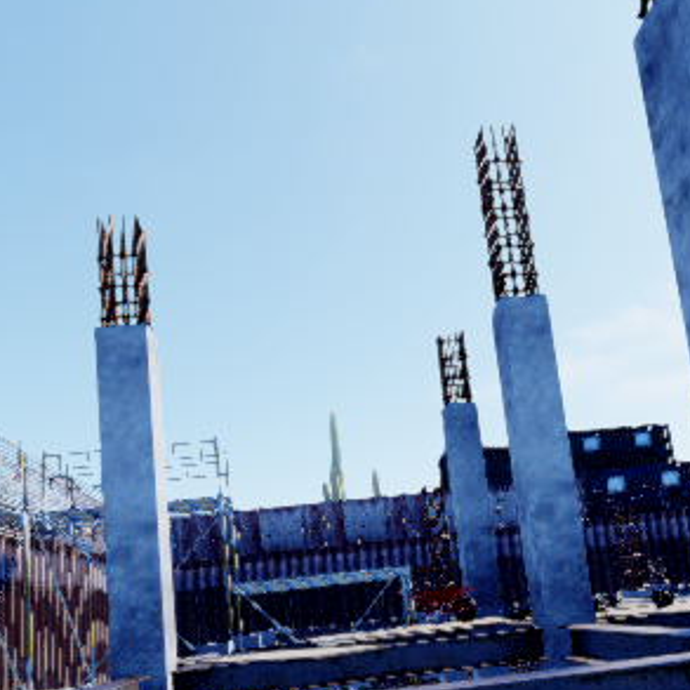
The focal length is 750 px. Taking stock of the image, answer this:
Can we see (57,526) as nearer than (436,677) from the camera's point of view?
Yes

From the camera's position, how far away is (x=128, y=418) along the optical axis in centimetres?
914

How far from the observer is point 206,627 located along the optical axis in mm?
31170

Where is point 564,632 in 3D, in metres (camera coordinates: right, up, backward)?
(2.60, -3.41, -8.26)

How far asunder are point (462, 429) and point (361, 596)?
20.0m

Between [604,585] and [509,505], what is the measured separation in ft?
19.4

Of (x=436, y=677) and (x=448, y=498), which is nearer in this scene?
(x=436, y=677)

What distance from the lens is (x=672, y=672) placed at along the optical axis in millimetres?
3807

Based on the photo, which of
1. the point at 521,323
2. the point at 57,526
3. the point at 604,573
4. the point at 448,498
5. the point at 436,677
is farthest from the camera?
the point at 448,498

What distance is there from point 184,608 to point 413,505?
11548 millimetres

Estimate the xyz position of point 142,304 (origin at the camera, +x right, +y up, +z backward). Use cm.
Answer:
(-248, 39, -987)

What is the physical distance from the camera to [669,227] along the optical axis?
5.07 metres

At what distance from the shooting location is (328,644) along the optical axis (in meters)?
10.3

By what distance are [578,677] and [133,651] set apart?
6.04 metres

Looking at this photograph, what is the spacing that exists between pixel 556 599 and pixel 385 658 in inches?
85.2

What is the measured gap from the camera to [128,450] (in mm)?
8996

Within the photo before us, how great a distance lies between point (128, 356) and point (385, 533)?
27545mm

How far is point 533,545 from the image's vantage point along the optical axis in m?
8.70

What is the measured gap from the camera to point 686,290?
485 centimetres

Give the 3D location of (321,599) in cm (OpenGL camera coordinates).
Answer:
(-97, -1125, -3166)

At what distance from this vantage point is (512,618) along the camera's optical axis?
395 inches

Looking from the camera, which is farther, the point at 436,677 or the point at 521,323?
the point at 436,677

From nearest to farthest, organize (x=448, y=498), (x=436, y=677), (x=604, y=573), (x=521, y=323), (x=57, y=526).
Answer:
(x=521, y=323) → (x=57, y=526) → (x=436, y=677) → (x=604, y=573) → (x=448, y=498)
